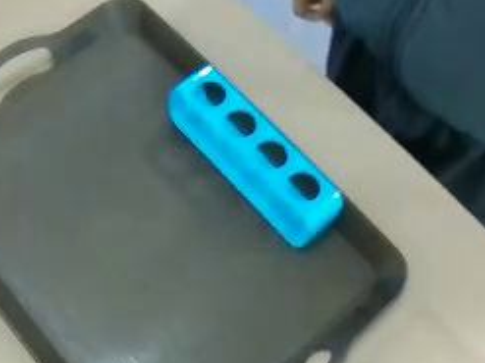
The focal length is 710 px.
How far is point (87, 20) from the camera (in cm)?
68.1
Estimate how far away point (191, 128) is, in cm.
62.5
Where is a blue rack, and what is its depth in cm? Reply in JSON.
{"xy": [252, 159], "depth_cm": 57.7}
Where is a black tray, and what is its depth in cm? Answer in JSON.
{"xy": [103, 305], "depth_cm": 58.8}
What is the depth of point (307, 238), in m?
0.58
